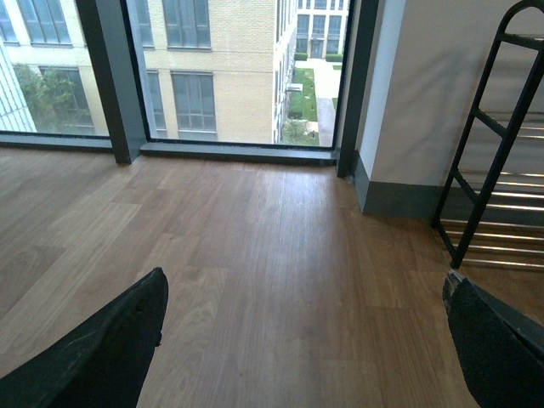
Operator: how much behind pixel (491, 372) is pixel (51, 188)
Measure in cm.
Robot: Roughly 109.9 cm
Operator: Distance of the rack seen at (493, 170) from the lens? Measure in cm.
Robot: Roughly 68.3 cm
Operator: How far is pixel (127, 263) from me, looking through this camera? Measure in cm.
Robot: Roughly 83.6 cm
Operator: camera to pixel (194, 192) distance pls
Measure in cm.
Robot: Roughly 115.1 cm
